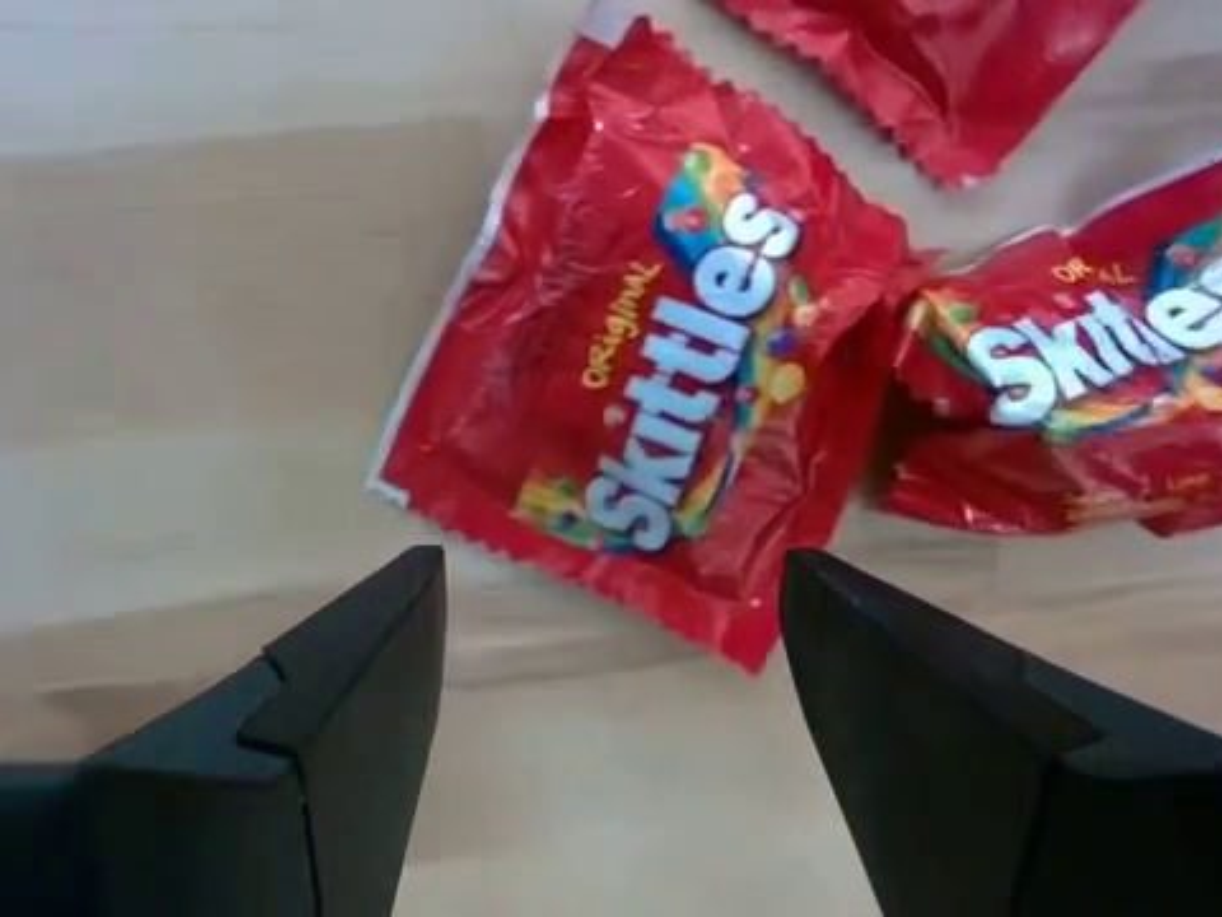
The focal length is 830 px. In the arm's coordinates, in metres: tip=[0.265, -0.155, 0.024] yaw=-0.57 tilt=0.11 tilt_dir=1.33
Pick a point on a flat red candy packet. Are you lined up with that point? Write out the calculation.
Flat red candy packet: pixel (640, 383)
Where the gripper would land: (630, 529)
Offset right in the picture: about 0.001 m
Offset up in the picture: about 0.024 m
Picture right, in the arm's axes = (cos(yaw), sin(yaw)) = (cos(-0.57), sin(-0.57)) = (0.842, -0.540)
Picture up, in the arm's axes = (-sin(yaw), cos(yaw)) = (0.540, 0.842)
Move = offset right * picture right + offset up * picture up = 0.001 * (0.842, -0.540) + 0.024 * (0.540, 0.842) = (0.014, 0.020) m
Goal = tip + move = (0.265, -0.155) + (0.014, 0.020) = (0.279, -0.135) m
Distance to move = sqrt(0.014^2 + 0.020^2) = 0.024 m
Lined up (within 0.02 m)? 0.024 >= 0.02, so no
